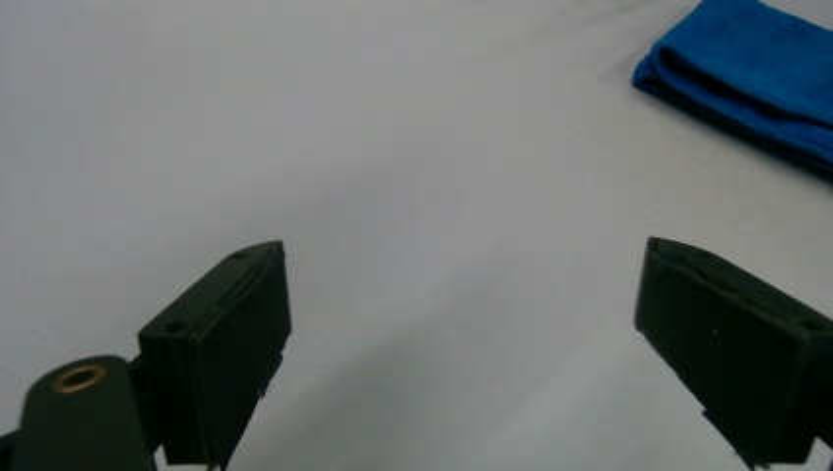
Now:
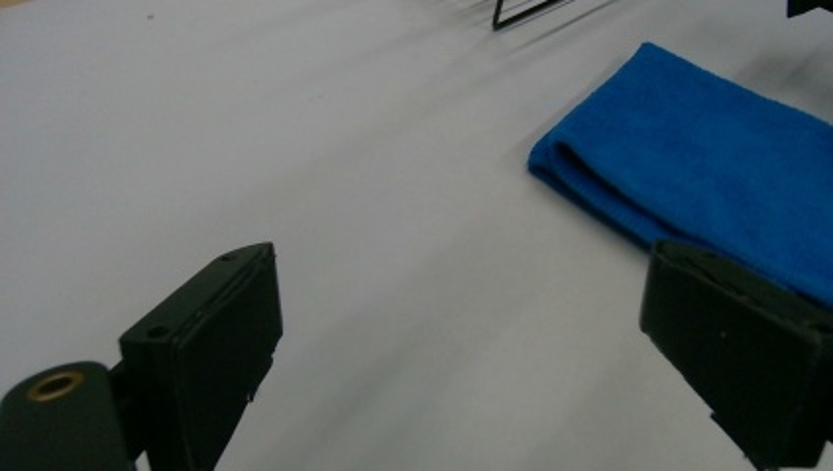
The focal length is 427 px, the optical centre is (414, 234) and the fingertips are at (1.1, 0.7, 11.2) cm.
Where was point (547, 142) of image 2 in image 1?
[652, 53]
